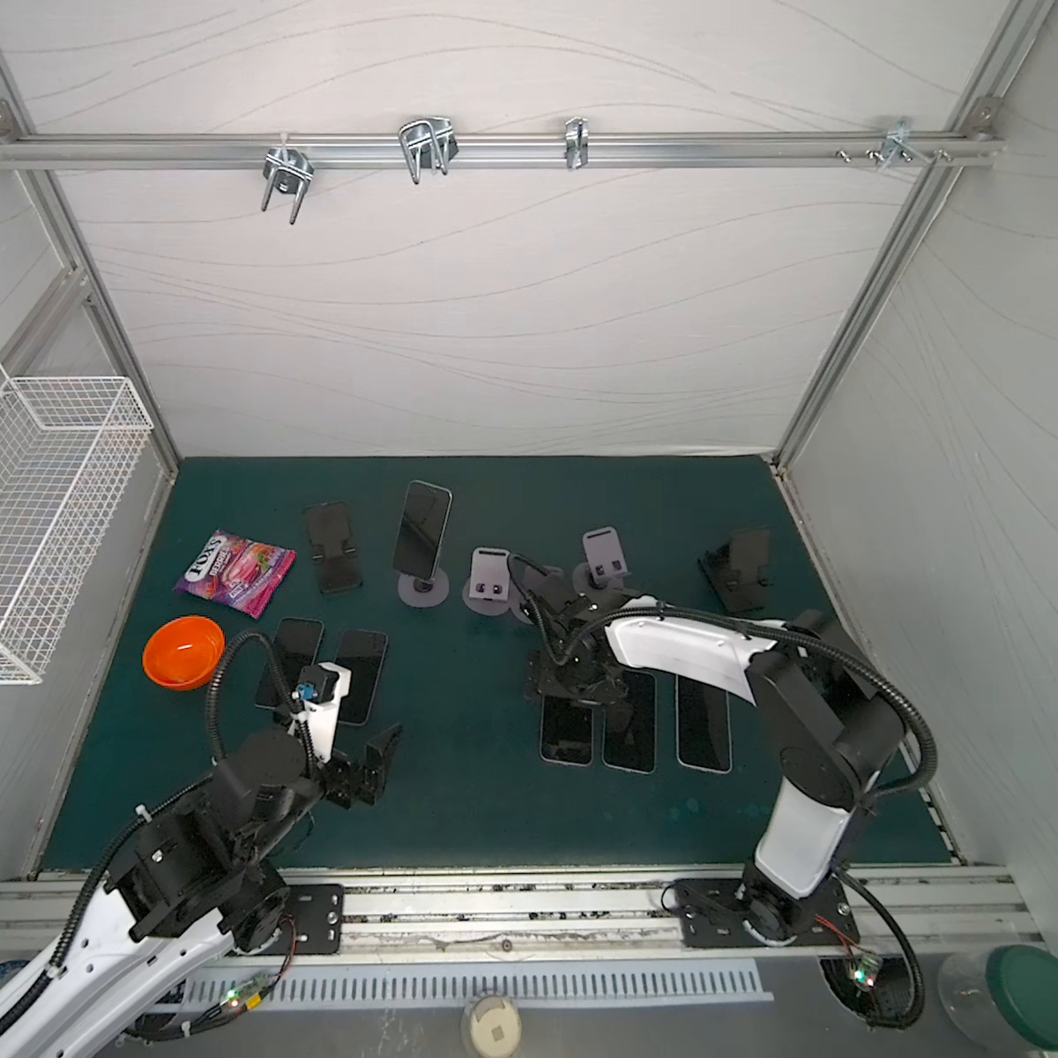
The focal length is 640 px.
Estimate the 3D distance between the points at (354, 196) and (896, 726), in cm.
86.1
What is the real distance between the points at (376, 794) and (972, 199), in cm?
105.5
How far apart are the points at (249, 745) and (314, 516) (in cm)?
50.3
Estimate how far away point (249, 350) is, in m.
1.064
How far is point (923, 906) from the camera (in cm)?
77.8
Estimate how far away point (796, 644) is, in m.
0.543
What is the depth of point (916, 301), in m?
0.941
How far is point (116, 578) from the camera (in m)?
1.102
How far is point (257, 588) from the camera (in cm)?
103.0
